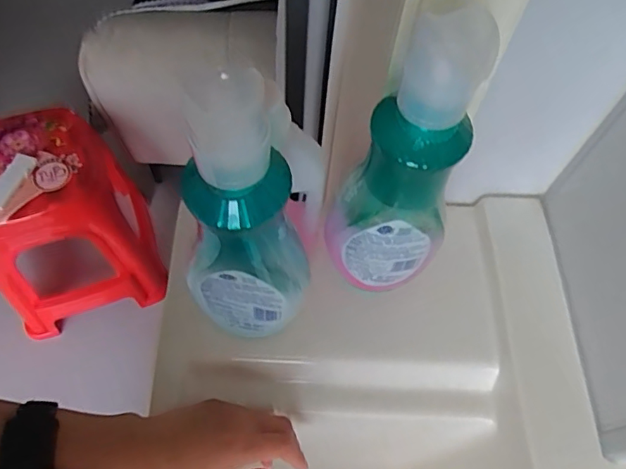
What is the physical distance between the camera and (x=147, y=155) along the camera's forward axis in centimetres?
136.7

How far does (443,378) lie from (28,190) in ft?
2.95

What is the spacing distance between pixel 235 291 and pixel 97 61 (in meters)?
0.86

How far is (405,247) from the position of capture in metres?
0.43

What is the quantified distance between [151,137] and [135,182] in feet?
1.03

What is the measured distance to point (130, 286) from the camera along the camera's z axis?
132.5cm

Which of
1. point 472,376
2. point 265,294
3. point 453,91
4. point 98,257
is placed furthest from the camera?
point 98,257

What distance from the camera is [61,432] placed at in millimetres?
385

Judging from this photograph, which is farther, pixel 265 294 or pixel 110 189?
pixel 110 189

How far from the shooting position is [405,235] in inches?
16.43

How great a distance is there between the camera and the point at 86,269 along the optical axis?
1446 mm

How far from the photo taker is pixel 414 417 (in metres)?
0.49

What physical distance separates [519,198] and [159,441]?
413 millimetres

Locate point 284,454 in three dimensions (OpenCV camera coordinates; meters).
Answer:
(-0.023, 0.174, 0.422)

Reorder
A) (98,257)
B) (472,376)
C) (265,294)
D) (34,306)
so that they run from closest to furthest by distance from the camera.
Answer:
(265,294), (472,376), (34,306), (98,257)

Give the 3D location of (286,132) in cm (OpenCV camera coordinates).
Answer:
(-1.8, -7.1, 36.4)

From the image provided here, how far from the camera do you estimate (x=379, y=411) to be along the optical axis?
0.49 meters

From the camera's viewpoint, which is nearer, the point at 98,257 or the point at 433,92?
the point at 433,92

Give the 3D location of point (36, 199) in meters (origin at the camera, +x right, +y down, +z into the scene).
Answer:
(-0.548, -0.069, 1.021)

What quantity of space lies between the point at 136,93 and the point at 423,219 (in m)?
0.90

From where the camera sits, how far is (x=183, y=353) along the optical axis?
0.48 m

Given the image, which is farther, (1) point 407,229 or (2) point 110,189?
(2) point 110,189

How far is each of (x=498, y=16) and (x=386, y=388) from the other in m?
0.32
